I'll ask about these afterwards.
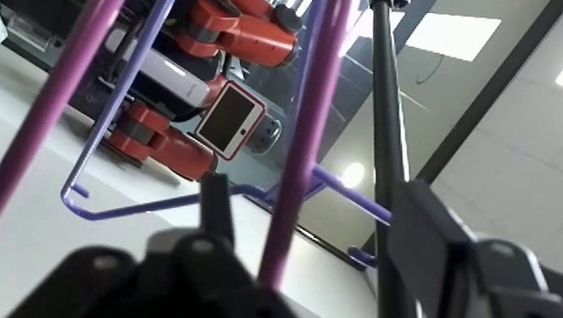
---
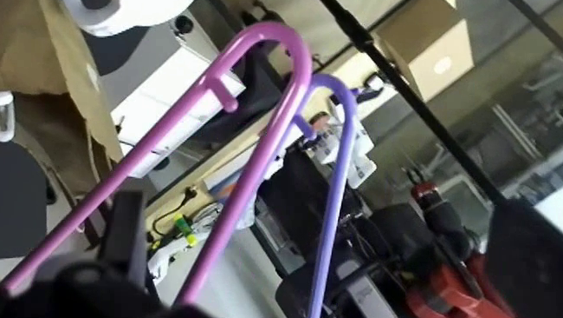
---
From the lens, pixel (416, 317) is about 2.49 metres away.
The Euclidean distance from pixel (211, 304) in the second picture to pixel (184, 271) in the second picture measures 0.26 metres.
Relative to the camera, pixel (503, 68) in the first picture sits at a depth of 3.49 metres.
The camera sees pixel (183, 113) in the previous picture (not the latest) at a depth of 2.50 metres.
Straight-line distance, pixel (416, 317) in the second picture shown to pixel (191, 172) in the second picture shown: 1.10 metres.
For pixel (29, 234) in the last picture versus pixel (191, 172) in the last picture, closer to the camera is pixel (29, 234) in the last picture.
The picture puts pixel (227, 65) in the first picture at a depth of 2.64 metres.
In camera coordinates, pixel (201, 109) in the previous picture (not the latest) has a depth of 2.52 metres.
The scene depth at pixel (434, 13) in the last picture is 1.90 metres.
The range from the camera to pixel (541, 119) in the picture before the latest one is 3.00 metres.
